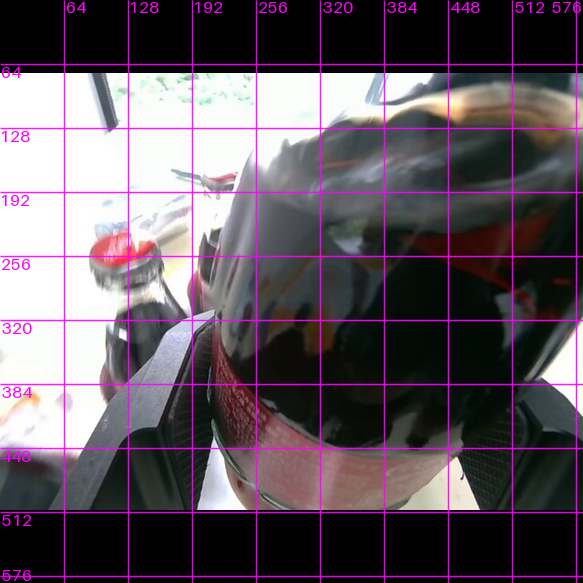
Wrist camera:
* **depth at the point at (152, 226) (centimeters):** 41
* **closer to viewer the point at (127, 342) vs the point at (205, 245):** point at (127, 342)
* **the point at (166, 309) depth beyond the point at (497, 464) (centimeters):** 11
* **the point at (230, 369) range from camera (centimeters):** 6
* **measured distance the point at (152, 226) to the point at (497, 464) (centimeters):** 42
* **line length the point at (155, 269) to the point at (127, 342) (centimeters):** 4
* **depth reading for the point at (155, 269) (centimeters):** 16
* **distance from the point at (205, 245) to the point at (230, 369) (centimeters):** 18
